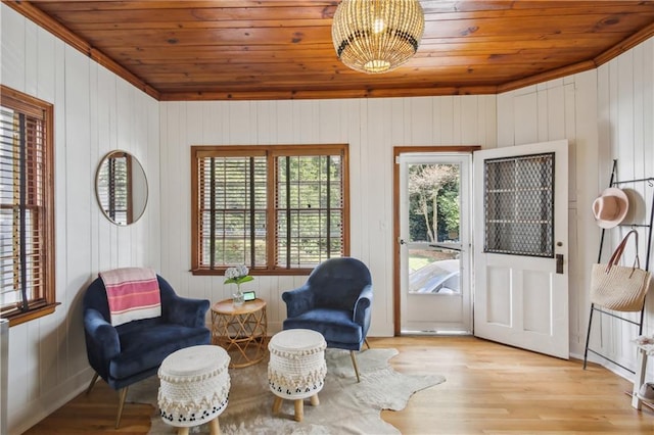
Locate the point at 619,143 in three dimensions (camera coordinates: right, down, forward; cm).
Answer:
(252, -64, 257)

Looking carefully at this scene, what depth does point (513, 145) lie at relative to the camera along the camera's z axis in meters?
3.18

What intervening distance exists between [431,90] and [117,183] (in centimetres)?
332

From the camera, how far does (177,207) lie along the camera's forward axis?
3.41m

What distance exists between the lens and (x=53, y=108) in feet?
7.13

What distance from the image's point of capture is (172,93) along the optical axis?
340 cm

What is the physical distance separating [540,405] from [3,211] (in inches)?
151

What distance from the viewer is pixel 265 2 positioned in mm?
1989

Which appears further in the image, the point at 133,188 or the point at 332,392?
the point at 133,188

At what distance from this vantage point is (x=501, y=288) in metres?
3.15

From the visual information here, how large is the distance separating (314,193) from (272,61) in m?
1.38

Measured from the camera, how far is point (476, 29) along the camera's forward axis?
224 cm

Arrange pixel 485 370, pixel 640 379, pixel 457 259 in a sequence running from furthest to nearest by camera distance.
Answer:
1. pixel 457 259
2. pixel 485 370
3. pixel 640 379

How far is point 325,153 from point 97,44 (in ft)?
7.20

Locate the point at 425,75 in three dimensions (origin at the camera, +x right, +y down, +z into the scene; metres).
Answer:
(0.99, -1.43, 3.00)

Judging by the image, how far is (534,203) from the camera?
2961 millimetres

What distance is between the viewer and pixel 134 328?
8.00 feet

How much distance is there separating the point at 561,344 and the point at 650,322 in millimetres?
689

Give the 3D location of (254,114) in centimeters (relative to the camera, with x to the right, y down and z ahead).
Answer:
(-82, -117, 339)

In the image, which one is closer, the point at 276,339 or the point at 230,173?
the point at 276,339

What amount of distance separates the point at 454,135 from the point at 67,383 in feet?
13.6

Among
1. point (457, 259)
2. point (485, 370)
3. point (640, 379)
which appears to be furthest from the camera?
point (457, 259)

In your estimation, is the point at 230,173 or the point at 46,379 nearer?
the point at 46,379
